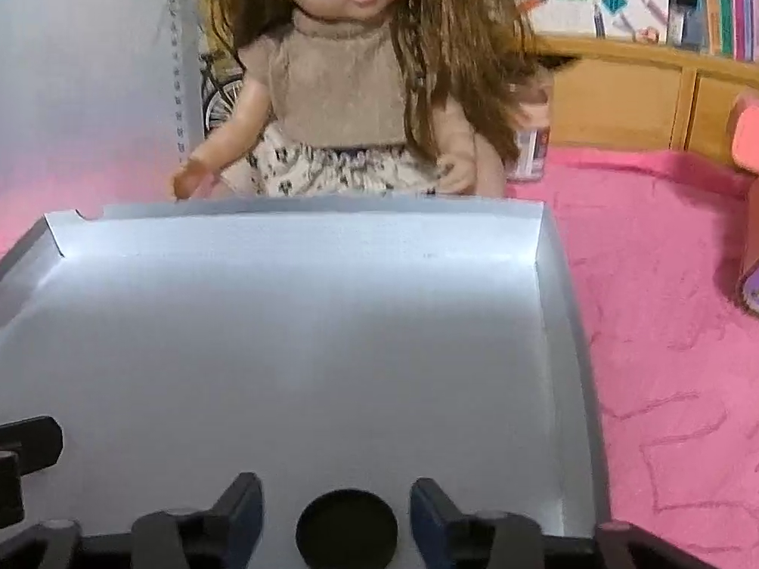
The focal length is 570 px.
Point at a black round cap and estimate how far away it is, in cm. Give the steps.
Pixel: (347, 534)
Opposite edges: (295, 537), (398, 537)
Size in pixels = 398 − 295 = 103 px
Physical size ≈ 3.4 cm
Distance from the camera = focal length × physical size ÷ size in pixels = 570 × 3.4 ÷ 103 = 18.8 cm
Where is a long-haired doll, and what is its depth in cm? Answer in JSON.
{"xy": [349, 45], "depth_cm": 28.2}
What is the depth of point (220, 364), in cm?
24.7
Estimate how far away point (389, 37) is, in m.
0.277
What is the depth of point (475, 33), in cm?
27.4
